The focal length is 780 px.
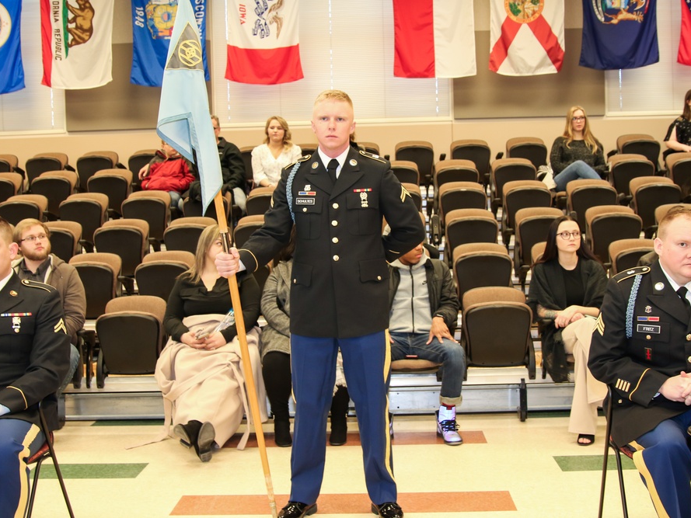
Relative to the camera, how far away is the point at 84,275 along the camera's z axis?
5514 millimetres

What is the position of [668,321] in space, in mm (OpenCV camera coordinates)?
(1170, 228, 2821)

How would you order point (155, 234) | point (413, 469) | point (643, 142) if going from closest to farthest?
point (413, 469) → point (155, 234) → point (643, 142)

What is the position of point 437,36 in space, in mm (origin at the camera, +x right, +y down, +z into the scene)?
(1120, -2726, 9509)

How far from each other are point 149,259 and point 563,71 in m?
6.59

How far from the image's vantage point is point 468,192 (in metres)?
6.97

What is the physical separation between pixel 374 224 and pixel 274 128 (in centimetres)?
458

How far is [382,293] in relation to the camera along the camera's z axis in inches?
123

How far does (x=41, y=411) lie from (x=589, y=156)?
6.27 meters

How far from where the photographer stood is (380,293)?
3.12 meters

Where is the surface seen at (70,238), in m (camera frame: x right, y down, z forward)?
(-2.21, -0.16, 6.24)

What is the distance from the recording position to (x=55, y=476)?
4.02 meters

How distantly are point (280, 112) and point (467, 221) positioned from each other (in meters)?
4.92

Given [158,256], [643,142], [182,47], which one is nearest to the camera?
[182,47]

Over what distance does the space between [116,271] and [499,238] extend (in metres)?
3.94

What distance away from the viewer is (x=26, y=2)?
34.3ft

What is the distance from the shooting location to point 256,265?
10.0ft

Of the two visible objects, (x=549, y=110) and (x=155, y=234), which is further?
(x=549, y=110)

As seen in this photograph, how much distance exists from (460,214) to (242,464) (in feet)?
10.1

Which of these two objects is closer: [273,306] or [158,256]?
[273,306]

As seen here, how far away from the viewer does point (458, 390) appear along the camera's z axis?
4.45 m

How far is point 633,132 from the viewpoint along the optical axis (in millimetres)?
10005
